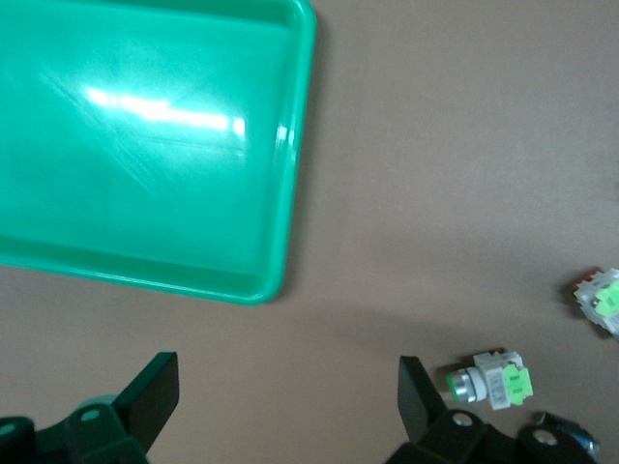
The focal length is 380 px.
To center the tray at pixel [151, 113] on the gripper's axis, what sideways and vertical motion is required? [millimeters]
left 128; up 153

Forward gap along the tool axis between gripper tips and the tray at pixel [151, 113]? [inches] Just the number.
6.7

